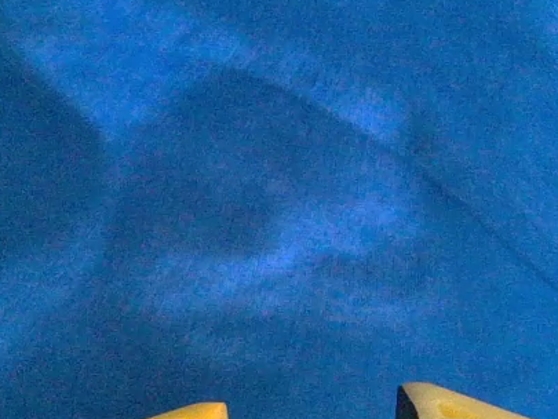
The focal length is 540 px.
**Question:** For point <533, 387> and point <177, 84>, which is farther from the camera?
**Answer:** Point <533, 387>

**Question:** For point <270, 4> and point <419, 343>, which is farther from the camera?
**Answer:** Point <419, 343>

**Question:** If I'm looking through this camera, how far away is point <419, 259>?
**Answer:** 117 millimeters

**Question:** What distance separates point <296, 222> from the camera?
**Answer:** 107 millimeters

